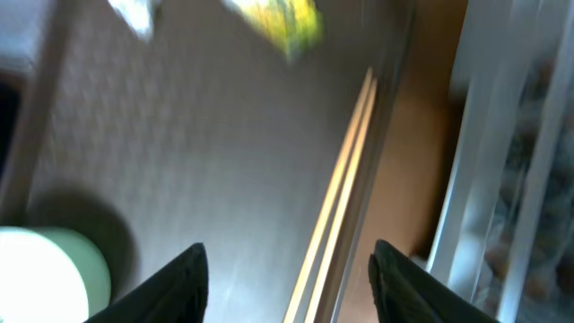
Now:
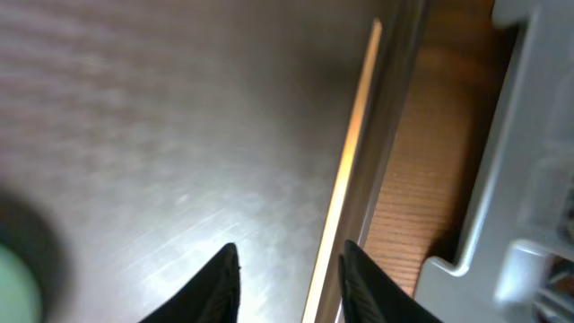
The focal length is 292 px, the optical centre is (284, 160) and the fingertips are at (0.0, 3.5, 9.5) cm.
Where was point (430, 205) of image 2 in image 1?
[409, 217]
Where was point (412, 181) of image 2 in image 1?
[395, 197]
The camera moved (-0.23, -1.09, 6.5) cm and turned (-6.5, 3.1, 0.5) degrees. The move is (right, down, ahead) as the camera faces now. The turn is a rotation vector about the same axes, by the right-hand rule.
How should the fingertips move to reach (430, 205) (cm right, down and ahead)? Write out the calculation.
In image 1: (409, 217)
Lens distortion: small
Corrected for the turn = (409, 217) rotated by (6.5, -3.1, -0.5) degrees = (389, 181)
Disparity in x = 389 − 430 = -41 px
Pixels from centre = 389 − 284 = 105 px
Depth = (focal length × move right − pixels from centre × move ahead) ÷ disparity = (292 × (-0.23) − 105 × 6.5) ÷ (-41) = (-67.16 − 682.5) ÷ (-41) = -749.66 ÷ (-41) = 18.3 cm
Right of the camera = (x − centre x) × depth ÷ focal length = (430 − 284) × 18.3 ÷ 292 = 9.2 cm
Down from the camera = (y − centre y) × depth ÷ focal length = (205 − 160) × 18.3 ÷ 292 = 2.8 cm
From the fingertips = (right, down, depth) − fingertips = (9.2, 2.8, 18.3) − (0.0, 3.5, 9.5) = (9.2, -0.7, 8.8) cm
Would the fingertips close on that exact spot? no
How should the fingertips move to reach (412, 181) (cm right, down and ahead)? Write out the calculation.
In image 1: (395, 197)
Lens distortion: small
Corrected for the turn = (395, 197) rotated by (6.5, -3.1, -0.5) degrees = (377, 162)
Disparity in x = 377 − 412 = -35 px
Pixels from centre = 377 − 284 = 93 px
Depth = (focal length × move right − pixels from centre × move ahead) ÷ disparity = (292 × (-0.23) − 93 × 6.5) ÷ (-35) = (-67.16 − 604.5) ÷ (-35) = -671.66 ÷ (-35) = 19.2 cm
Right of the camera = (x − centre x) × depth ÷ focal length = (412 − 284) × 19.2 ÷ 292 = 8.4 cm
Down from the camera = (y − centre y) × depth ÷ focal length = (181 − 160) × 19.2 ÷ 292 = 1.4 cm
From the fingertips = (right, down, depth) − fingertips = (8.4, 1.4, 19.2) − (0.0, 3.5, 9.5) = (8.4, -2.1, 9.7) cm
Would the fingertips close on that exact spot? no
